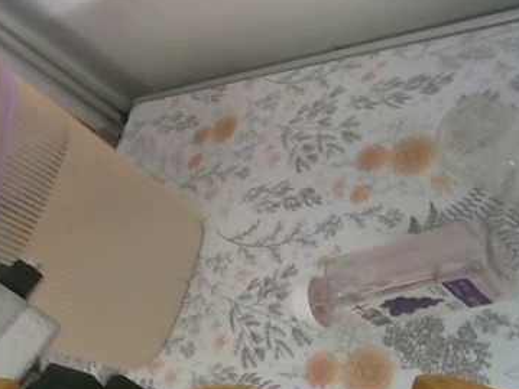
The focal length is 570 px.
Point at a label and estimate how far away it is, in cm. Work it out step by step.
Position in the image: (457, 294)
Edges: (355, 314), (479, 290)
Size in the image = sqrt((479 - 355)^2 + (314 - 290)^2) = 126 px
Physical size ≈ 8.7 cm
Distance = focal length * physical size / size in the image = 570 * 8.7 / 126 = 39.4 cm
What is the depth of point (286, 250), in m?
0.552
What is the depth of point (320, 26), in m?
0.672
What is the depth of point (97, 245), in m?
0.535
